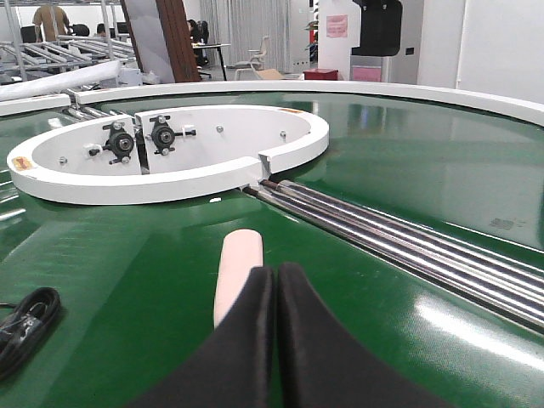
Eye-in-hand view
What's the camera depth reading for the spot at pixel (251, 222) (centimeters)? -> 56.7 cm
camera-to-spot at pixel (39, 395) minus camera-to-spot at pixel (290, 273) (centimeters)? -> 20.0 cm
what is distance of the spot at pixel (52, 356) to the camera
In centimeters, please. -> 35.2 cm
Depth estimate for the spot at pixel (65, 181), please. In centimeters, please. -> 63.2 cm
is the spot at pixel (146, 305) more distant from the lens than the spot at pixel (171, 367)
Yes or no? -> yes
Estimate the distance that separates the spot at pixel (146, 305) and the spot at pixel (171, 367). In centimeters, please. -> 9.0 cm
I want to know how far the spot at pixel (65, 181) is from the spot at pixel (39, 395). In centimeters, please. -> 38.5 cm
